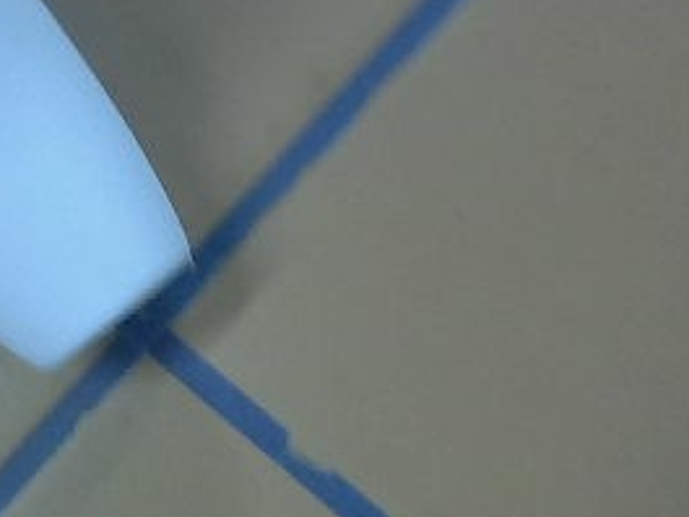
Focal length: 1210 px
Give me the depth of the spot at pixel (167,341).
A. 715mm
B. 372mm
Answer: B
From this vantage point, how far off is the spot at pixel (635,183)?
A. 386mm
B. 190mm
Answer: A
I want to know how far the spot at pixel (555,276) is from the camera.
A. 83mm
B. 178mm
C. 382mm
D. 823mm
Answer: C
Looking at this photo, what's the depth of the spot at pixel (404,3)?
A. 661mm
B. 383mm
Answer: B
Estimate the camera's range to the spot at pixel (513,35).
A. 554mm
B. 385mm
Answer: B
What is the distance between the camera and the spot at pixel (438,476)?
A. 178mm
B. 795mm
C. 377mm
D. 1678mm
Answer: C
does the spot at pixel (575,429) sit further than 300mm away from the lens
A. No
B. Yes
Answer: B
